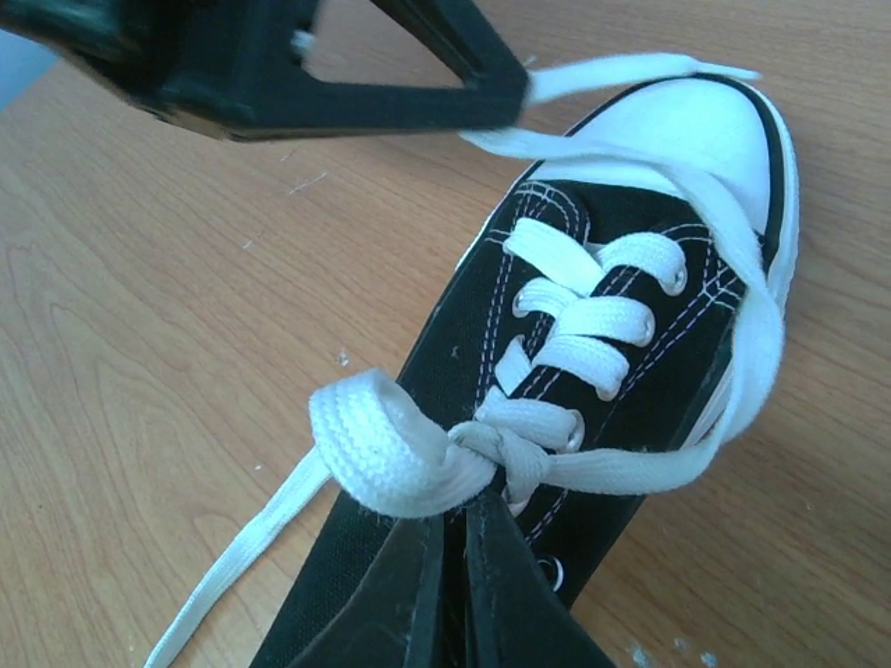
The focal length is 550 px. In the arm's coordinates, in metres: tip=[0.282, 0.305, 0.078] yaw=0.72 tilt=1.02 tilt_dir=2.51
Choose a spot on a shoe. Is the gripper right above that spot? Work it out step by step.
Shoe: pixel (599, 347)
Where the gripper would land: (452, 526)
Gap right in the picture ≈ 0.027 m
Gap up in the picture ≈ 0.039 m
Picture right, in the arm's axes = (cos(yaw), sin(yaw)) = (cos(0.72), sin(0.72)) = (0.752, 0.659)
Picture up, in the arm's axes = (-sin(yaw), cos(yaw)) = (-0.659, 0.752)
Move = gap right × picture right + gap up × picture up = 0.027 × (0.752, 0.659) + 0.039 × (-0.659, 0.752) = (-0.005, 0.047) m
New position = tip + move = (0.282, 0.305) + (-0.005, 0.047) = (0.277, 0.352) m
Distance to move = √((-0.005)² + 0.047²) = 0.047 m
Lined up (within 0.02 m)? 0.047 ≥ 0.02, so no
